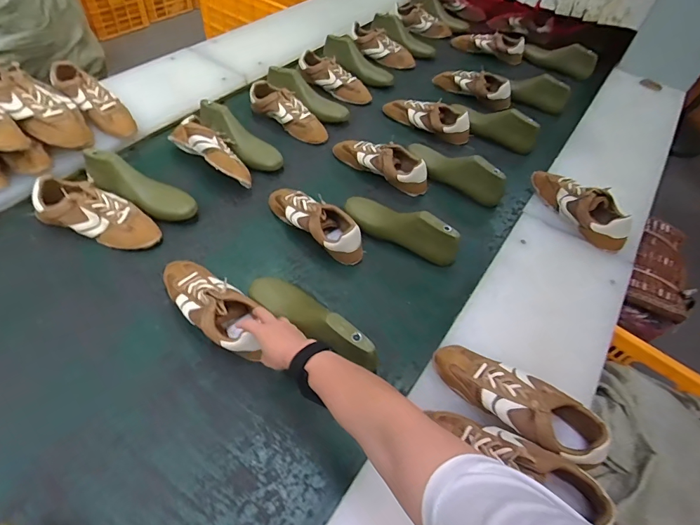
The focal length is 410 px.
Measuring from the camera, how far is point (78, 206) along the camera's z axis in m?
0.78

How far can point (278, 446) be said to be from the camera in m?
0.61

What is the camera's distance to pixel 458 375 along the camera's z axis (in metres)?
0.61

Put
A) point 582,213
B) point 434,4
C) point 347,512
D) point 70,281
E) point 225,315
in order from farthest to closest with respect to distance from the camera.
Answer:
point 434,4 → point 582,213 → point 70,281 → point 225,315 → point 347,512

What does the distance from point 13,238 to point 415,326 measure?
2.596 ft

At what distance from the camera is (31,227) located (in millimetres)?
801

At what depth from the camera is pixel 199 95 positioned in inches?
46.31

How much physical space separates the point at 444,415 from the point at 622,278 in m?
0.53

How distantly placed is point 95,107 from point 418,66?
1.02 meters

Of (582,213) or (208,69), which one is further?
(208,69)

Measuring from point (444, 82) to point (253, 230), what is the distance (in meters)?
0.85

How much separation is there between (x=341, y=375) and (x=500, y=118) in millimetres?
913

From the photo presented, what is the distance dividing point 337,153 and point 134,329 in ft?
2.00

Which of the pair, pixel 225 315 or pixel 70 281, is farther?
pixel 70 281

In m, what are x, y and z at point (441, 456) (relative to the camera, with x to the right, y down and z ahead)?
(0.076, 0.162, 0.339)

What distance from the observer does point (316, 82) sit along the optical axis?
1.21 m

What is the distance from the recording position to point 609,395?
72.5 centimetres

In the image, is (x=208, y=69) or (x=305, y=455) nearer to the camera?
(x=305, y=455)

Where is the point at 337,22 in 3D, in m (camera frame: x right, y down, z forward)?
(-0.042, -0.785, 1.332)

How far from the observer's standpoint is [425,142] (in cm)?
111.3

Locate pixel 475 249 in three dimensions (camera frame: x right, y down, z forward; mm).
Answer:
(271, -28, 878)

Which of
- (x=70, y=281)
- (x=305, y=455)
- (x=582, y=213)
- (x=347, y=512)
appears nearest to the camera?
(x=347, y=512)

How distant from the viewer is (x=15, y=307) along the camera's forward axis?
0.71m
